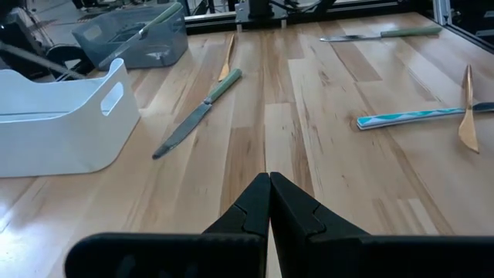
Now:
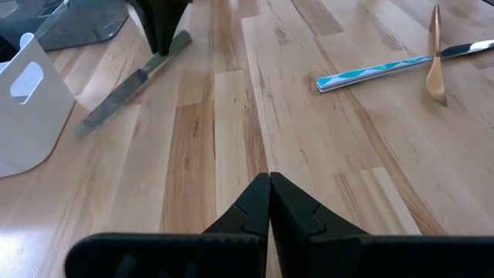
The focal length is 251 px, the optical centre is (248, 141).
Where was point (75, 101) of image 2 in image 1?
[140, 115]
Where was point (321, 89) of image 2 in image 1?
[361, 126]
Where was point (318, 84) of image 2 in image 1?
[358, 122]
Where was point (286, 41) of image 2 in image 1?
[329, 83]
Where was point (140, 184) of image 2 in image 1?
[199, 187]
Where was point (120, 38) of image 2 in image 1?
[180, 65]
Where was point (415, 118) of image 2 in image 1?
[448, 160]
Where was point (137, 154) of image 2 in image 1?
[196, 163]
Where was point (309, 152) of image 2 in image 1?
[350, 178]
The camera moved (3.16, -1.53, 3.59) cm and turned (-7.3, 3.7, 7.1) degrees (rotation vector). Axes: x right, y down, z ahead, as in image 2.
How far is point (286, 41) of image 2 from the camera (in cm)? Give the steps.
Match in image 1: (329, 83)
Lens distortion: small
With the camera's turn undone = (329, 83) rotated by (7.3, -3.7, -7.1) degrees = (304, 41)
Disparity in x = 304 − 286 = 18 px
Pixels from centre = 304 − 248 = 56 px
Depth = (focal length × move right − pixels from centre × move ahead) / disparity = (251 × 3.16 − 56 × 3.59) / 18 = (793.16 − 201.04) / 18 = 592.12 / 18 = 32.9 cm
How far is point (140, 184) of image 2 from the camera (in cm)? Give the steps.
Match in image 1: (199, 187)
Lens distortion: small
With the camera's turn undone = (199, 187) rotated by (7.3, -3.7, -7.1) degrees = (187, 162)
Disparity in x = 187 − 140 = 47 px
Pixels from centre = 187 − 248 = -61 px
Depth = (focal length × move right − pixels from centre × move ahead) / disparity = (251 × 3.16 − (-61) × 3.59) / 47 = (793.16 − (-218.99)) / 47 = 1012.15 / 47 = 21.5 cm
